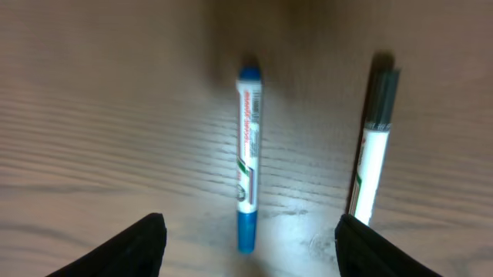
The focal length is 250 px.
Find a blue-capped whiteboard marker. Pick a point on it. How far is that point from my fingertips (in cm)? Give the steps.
Where the fingertips would meet: pixel (246, 227), depth ≈ 9.5 cm
Blue-capped whiteboard marker: pixel (249, 83), depth ≈ 14.9 cm
Ahead = object depth − fingertip depth = 14.9 − 9.5 = 5.4 cm
Right of the fingertips ≈ 0.1 cm
Down from the fingertips ≈ -6.7 cm
Straight-line distance = √(ahead² + right² + down²) = √(5.4² + 0.1² + (-6.7)²) = 8.6 cm
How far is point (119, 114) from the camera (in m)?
0.179
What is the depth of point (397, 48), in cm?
15.3
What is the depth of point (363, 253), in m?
0.073
